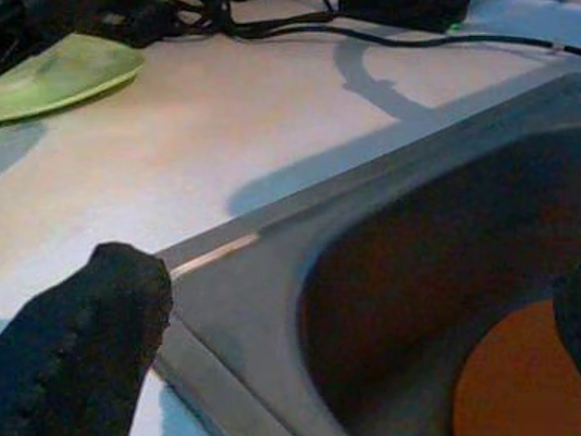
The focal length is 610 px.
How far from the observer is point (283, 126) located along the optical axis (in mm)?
417

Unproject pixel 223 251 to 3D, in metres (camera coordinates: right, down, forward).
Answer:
(-0.032, 0.016, 0.290)

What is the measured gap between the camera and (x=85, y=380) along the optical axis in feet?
0.241

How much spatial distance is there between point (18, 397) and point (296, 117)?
0.378 m

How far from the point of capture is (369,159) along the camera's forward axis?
0.369 m

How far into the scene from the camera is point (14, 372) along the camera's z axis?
0.066 metres

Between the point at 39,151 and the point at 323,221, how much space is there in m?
0.211

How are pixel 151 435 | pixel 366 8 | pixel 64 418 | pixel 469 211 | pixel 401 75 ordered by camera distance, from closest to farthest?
1. pixel 64 418
2. pixel 151 435
3. pixel 469 211
4. pixel 401 75
5. pixel 366 8

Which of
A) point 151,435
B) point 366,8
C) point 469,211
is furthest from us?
point 366,8

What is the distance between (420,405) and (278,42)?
1.184 feet

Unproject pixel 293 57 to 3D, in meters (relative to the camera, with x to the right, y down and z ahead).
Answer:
(0.003, -0.144, 0.541)

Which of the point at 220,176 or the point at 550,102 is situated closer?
the point at 220,176

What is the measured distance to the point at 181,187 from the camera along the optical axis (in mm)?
351

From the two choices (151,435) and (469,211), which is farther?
(469,211)

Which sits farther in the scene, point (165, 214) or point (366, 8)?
point (366, 8)

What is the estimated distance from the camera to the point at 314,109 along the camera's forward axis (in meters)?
0.438

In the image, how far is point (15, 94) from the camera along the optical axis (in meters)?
0.484

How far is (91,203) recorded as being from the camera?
0.341 m

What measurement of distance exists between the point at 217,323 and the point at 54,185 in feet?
0.556

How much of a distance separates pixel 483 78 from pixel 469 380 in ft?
0.771

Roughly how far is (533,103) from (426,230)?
0.145m

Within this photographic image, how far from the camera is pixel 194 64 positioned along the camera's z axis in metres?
0.540

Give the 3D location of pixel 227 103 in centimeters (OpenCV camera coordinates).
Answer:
(-4.7, -8.6, 45.7)
